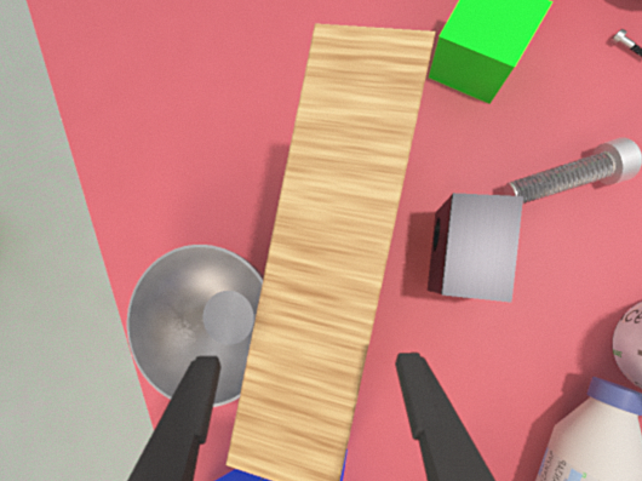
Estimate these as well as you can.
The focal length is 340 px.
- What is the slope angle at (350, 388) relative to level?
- About 1°
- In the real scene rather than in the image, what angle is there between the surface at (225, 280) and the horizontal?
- About 36°
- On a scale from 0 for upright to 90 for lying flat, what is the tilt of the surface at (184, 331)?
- About 50°
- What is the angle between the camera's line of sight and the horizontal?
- About 79°
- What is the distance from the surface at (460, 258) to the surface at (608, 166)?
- About 5.3 inches
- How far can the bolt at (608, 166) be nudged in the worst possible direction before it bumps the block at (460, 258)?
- About 0.5 inches
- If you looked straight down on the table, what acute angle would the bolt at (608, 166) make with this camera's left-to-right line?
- About 17°
